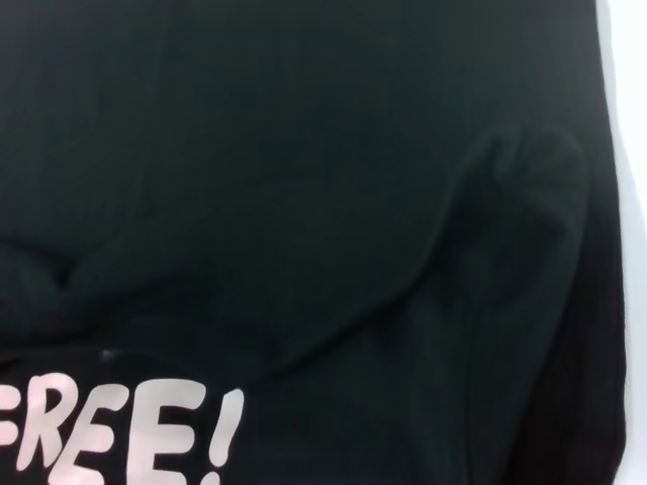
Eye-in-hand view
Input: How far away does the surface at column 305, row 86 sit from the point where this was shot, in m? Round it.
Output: About 0.37 m
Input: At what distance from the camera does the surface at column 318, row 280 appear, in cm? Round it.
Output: About 32 cm
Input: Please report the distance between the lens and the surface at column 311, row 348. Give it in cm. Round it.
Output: About 30 cm
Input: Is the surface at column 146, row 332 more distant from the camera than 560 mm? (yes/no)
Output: No
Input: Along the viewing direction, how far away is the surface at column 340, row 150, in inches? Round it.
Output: About 14 in
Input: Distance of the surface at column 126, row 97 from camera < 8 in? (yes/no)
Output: No
